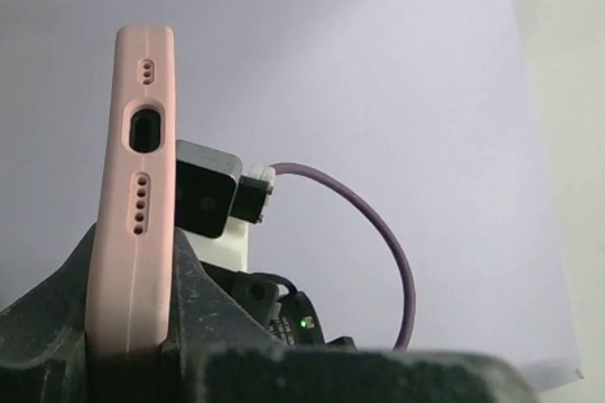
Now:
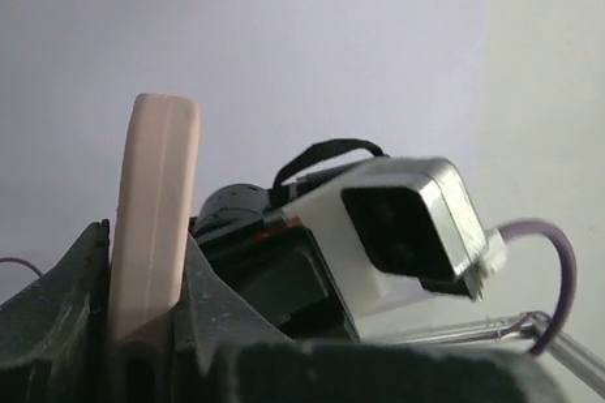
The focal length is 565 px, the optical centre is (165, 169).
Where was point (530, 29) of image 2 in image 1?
[578, 90]
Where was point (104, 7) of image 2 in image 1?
hidden
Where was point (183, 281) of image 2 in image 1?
on the gripper
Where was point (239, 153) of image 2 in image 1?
[308, 239]
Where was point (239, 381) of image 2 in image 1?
on the gripper
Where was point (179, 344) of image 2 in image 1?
on the gripper
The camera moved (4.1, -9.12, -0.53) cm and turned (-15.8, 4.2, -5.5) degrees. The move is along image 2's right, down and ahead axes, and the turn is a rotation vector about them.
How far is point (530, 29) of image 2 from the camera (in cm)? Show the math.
Same point in image 1: (578, 90)
Lens distortion: too large to triangulate
Depth ≈ 90.5 cm
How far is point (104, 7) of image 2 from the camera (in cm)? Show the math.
Same point in image 1: hidden, so can't triangulate
Depth ≈ 79.4 cm
